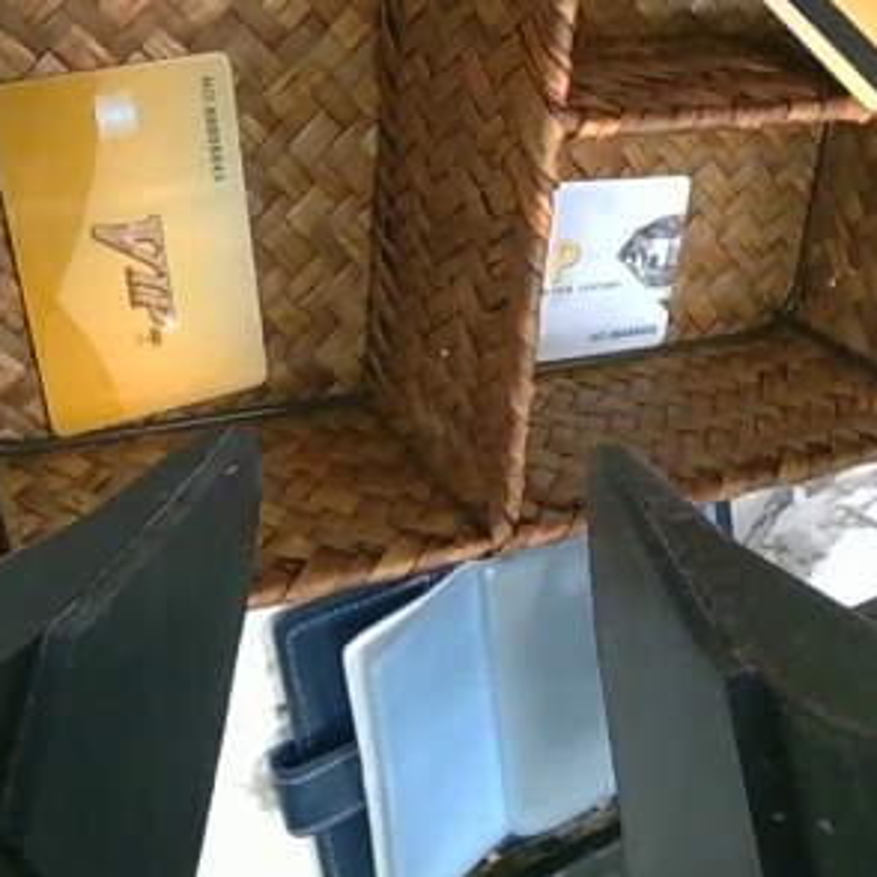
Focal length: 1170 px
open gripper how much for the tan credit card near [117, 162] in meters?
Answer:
0.052 m
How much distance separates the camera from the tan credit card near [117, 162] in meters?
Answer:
0.256 m
